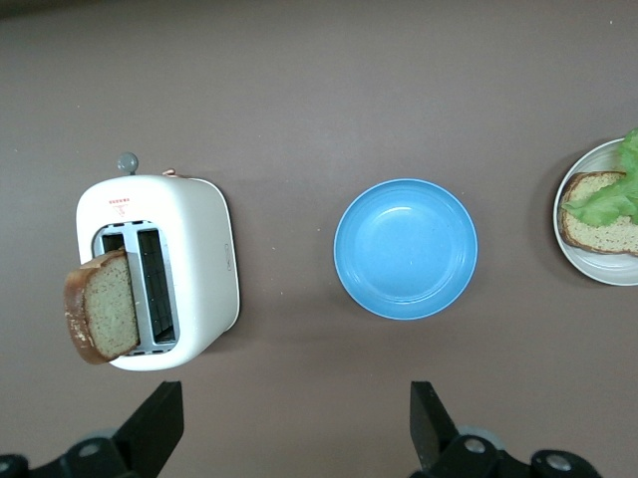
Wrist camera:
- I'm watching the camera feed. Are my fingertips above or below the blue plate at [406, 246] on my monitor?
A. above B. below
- B. below
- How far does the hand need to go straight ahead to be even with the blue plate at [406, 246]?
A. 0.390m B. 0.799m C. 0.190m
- A. 0.390m
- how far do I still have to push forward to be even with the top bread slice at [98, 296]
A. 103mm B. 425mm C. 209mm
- C. 209mm
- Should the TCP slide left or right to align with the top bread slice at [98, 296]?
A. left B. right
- A. left
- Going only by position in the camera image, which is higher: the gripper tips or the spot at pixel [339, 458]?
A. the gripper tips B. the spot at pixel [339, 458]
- A. the gripper tips
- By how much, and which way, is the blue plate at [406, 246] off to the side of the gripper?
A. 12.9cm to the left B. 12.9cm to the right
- B. 12.9cm to the right
